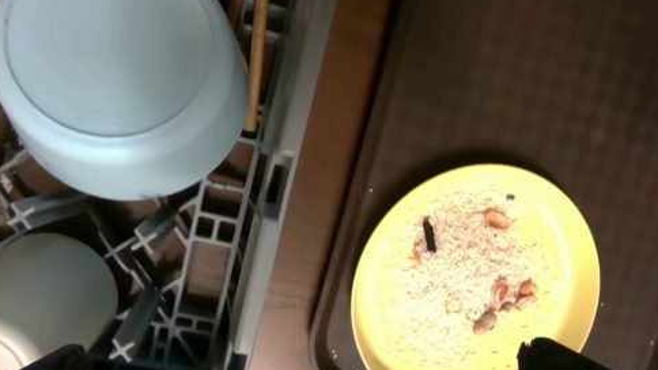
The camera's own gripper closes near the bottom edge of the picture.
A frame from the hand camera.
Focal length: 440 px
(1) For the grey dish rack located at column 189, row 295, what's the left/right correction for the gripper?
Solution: left 2.8 inches
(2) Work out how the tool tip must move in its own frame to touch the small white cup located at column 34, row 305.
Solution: left 4.8 inches, down 2.2 inches and forward 3.6 inches
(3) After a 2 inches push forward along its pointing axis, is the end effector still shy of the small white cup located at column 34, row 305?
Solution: yes
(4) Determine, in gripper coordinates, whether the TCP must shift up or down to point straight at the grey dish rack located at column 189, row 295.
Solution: down
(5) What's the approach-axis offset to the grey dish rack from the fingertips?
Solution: approx. 6.5 inches
